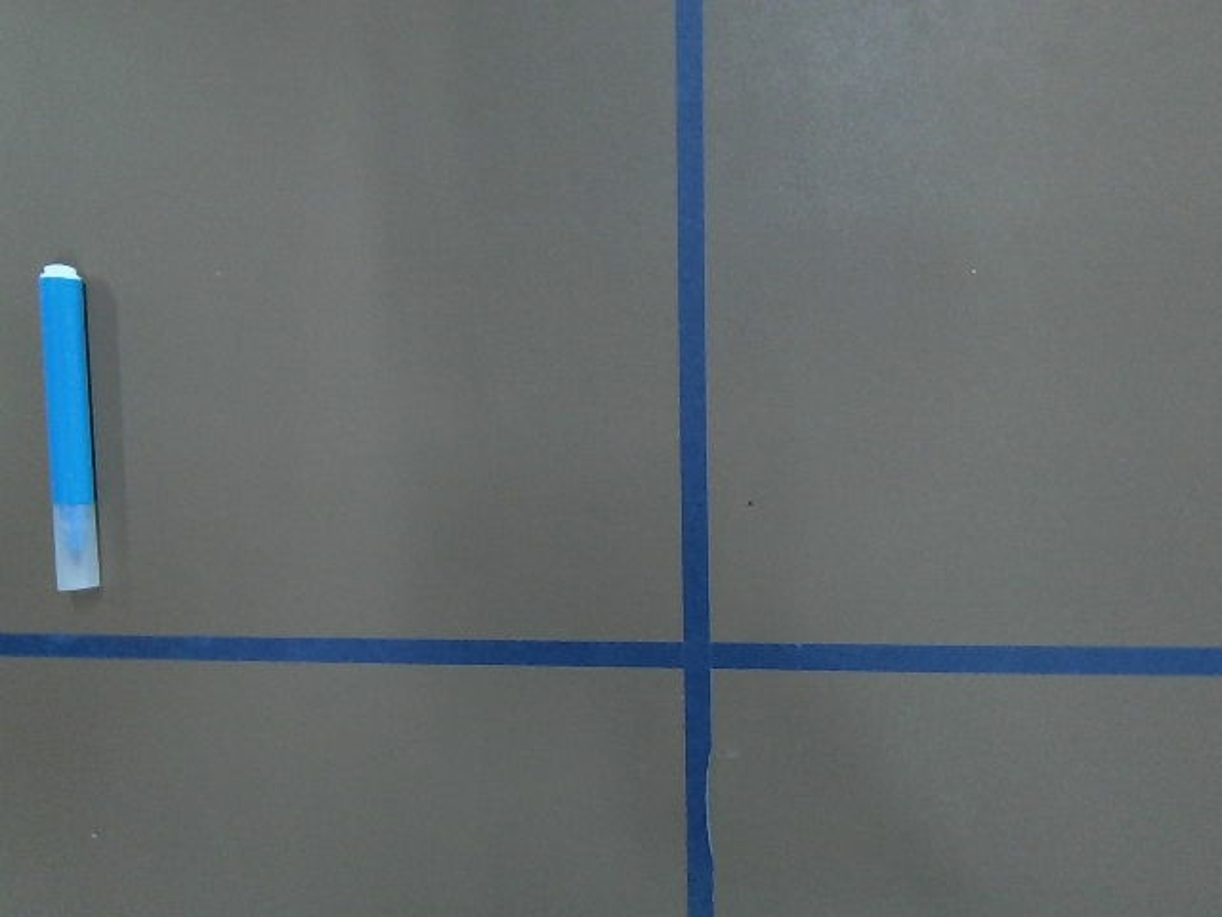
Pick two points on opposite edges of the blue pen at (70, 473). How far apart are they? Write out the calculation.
True span ≈ 13.5 cm
Endpoints: (60, 264), (77, 590)
Apparent span = √((77 - 60)² + (590 - 264)²) = 326 px
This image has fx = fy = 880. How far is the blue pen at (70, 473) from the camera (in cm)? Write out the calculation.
Distance = focal length · true span / apparent span = 880 · 13.5 / 326 = 36.4 cm
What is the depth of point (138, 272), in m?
0.368
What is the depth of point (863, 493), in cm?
32.6
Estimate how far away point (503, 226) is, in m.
0.345
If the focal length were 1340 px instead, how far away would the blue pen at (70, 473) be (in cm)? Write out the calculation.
Distance = focal length · true span / apparent span = 1340 · 13.5 / 326 = 55.5 cm
